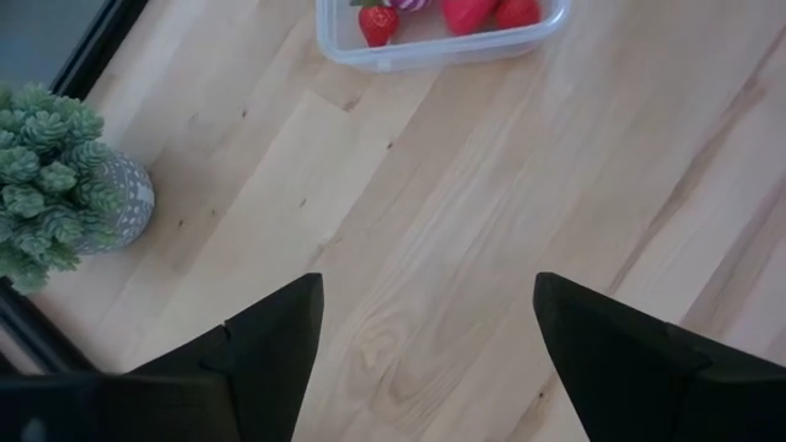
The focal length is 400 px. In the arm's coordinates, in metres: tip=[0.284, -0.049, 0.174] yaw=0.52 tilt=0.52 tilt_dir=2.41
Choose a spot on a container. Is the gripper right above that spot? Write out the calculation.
Container: at (424, 47)
Going straight down, the gripper lands at: (456, 286)
Offset right in the image ≈ -0.015 m
Offset up in the image ≈ 0.162 m
Image right, in the arm's axes = (cos(yaw), sin(yaw)) = (cos(0.52), sin(0.52)) = (0.868, 0.497)
Image up, in the arm's axes = (-sin(yaw), cos(yaw)) = (-0.497, 0.868)
Move = offset right × image right + offset up × image up = -0.015 × (0.868, 0.497) + 0.162 × (-0.497, 0.868) = (-0.094, 0.133) m
New position = tip + move = (0.284, -0.049) + (-0.094, 0.133) = (0.190, 0.084) m
Length of the move = √((-0.094)² + 0.133²) = 0.163 m
Lined up (within 0.02 m)? 0.163 ≥ 0.02, so no
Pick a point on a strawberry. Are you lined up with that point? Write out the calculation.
Strawberry: at (459, 20)
Going straight down, the gripper lands at: (456, 286)
Offset right in the image ≈ 0.010 m
Offset up in the image ≈ 0.194 m
Image right, in the arm's axes = (cos(yaw), sin(yaw)) = (cos(0.52), sin(0.52)) = (0.868, 0.497)
Image up, in the arm's axes = (-sin(yaw), cos(yaw)) = (-0.497, 0.868)
Move = offset right × image right + offset up × image up = 0.010 × (0.868, 0.497) + 0.194 × (-0.497, 0.868) = (-0.088, 0.173) m
New position = tip + move = (0.284, -0.049) + (-0.088, 0.173) = (0.196, 0.124) m
Length of the move = √((-0.088)² + 0.173²) = 0.194 m
Lined up (within 0.02 m)? 0.194 ≥ 0.02, so no
